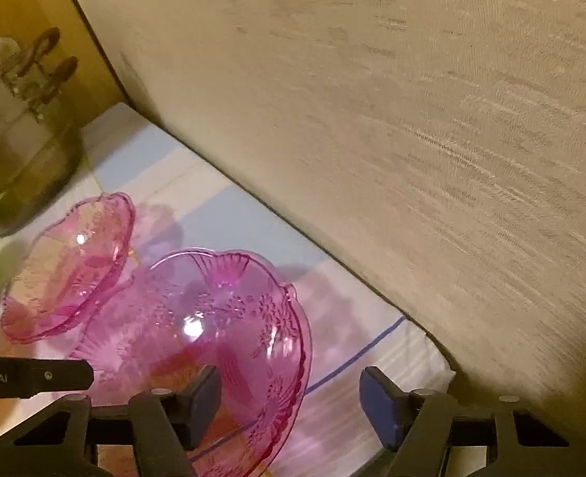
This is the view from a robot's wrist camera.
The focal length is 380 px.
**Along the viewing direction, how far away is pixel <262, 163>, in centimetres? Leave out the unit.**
30.1

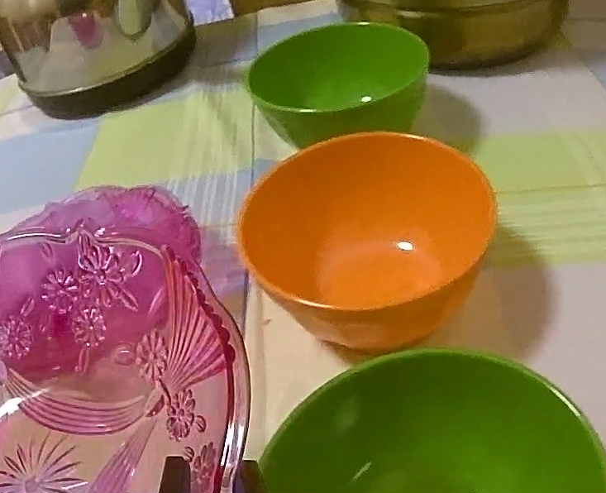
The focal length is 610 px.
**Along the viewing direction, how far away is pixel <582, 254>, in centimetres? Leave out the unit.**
39.4

